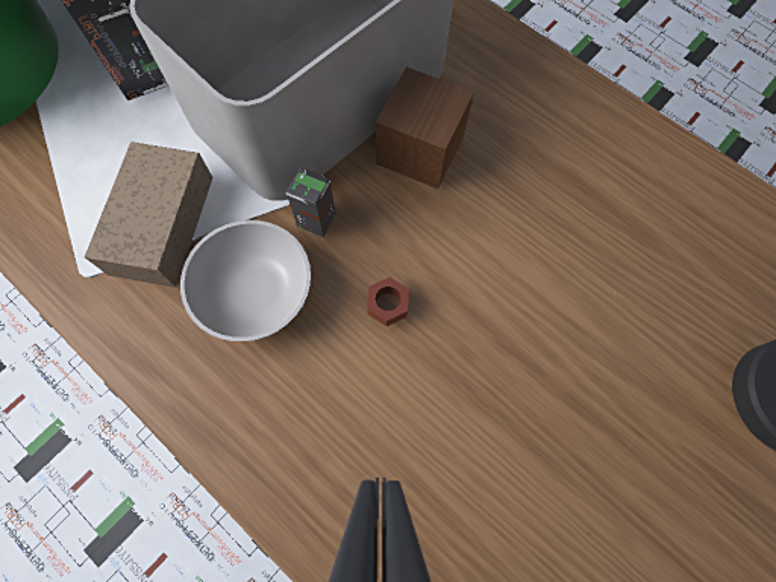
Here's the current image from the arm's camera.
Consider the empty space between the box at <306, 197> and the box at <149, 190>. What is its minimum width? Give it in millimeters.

84

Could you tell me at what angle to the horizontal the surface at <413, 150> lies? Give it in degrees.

90

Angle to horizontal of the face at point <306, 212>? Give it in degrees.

90

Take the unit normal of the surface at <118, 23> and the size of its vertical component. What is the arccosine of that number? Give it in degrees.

90

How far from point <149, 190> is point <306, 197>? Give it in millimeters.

131

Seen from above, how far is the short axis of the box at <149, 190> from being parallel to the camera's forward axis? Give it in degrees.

80

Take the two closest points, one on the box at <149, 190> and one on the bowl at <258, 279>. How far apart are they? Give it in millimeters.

13

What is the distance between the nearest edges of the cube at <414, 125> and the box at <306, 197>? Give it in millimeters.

62

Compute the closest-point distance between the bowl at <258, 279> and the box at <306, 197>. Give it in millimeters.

17

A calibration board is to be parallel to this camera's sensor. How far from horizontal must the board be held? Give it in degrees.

20

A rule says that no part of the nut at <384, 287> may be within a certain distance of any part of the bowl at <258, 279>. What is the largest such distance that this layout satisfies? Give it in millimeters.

47

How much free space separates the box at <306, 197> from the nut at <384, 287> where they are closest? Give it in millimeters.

64

